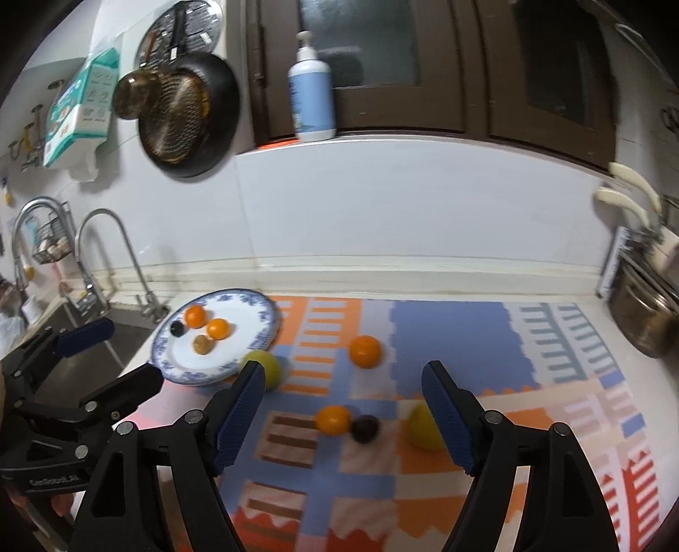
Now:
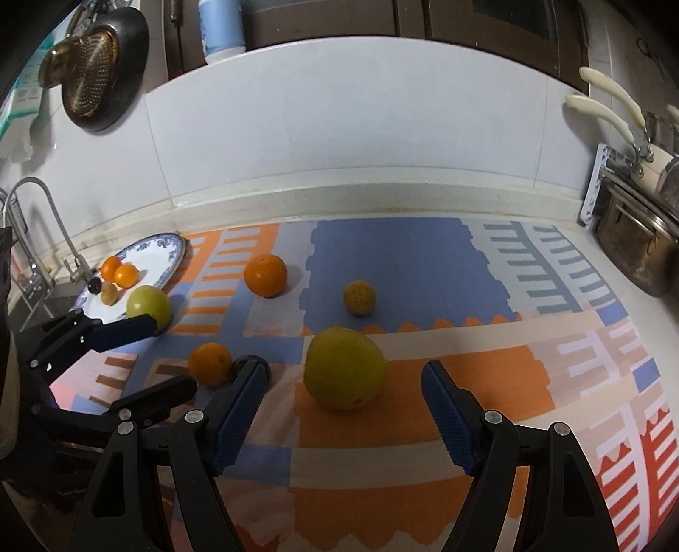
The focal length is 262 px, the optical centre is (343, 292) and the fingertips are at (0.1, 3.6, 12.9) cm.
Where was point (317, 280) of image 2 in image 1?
[402, 357]
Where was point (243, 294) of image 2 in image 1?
[343, 363]
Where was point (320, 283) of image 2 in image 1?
[404, 359]
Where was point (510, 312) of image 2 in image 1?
[534, 383]
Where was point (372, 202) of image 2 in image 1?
[435, 286]
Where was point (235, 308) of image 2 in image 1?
[338, 374]
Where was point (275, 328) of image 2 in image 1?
[375, 393]
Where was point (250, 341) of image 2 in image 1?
[356, 402]
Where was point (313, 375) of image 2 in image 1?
[407, 427]
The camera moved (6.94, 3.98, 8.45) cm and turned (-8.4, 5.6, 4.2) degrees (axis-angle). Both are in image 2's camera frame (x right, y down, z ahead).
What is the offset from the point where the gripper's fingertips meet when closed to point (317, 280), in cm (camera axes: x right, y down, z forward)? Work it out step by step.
Match in image 1: (402, 357)
Lens distortion: small
With the camera's turn undone = (402, 357) rotated by (8.4, -5.6, -4.2) degrees = (378, 313)
Shift in x = 378 - 317 = 61 px
Pixels from centre = 378 - 343 = 35 px
Depth = (focal length * move right - pixels from centre * move ahead) / shift = (262 * 6.94 - 35 * 8.45) / 61 = (1818.28 - 295.75) / 61 = 1522.53 / 61 = 25.0 cm
Right of the camera = (x - centre x) * depth / focal length = (317 - 343) * 25.0 / 262 = -2.5 cm
Down from the camera = (y - centre y) * depth / focal length = (280 - 292) * 25.0 / 262 = -1.1 cm
From the fingertips = (right, down, depth) - fingertips = (-2.5, -1.1, 25.0) - (0.1, 3.6, 12.9) = (-2.6, -4.7, 12.1) cm
Between the fingers? no
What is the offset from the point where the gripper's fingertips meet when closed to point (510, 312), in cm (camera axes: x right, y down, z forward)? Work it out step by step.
Match in image 1: (534, 383)
Lens distortion: too large to triangulate
Depth by eye ~ 20.1 cm
Right of the camera ~ 15.0 cm
Down from the camera ~ 1.8 cm
From the fingertips = (right, down, depth) - fingertips = (15.0, 1.8, 20.1) - (0.1, 3.6, 12.9) = (14.9, -1.8, 7.2) cm
Between the fingers? no
